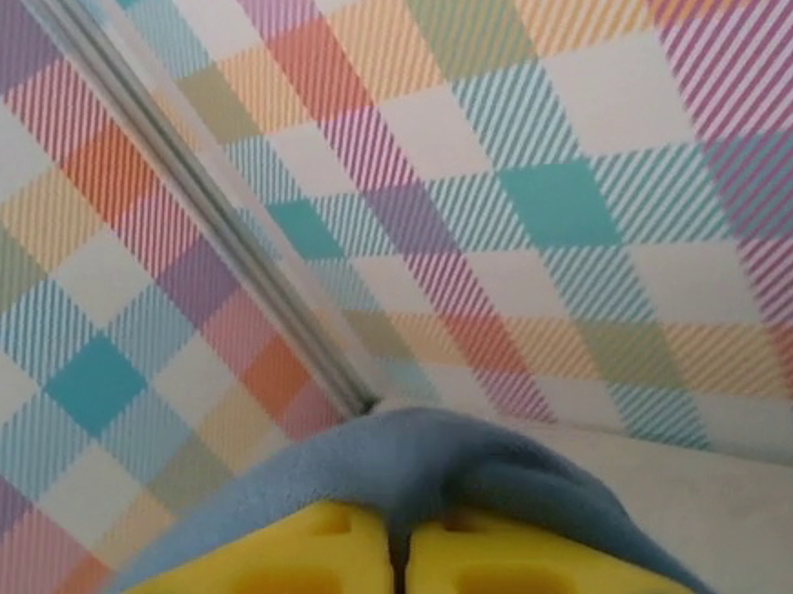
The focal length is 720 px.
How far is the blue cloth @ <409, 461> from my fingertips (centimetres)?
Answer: Approximately 2.0 cm.
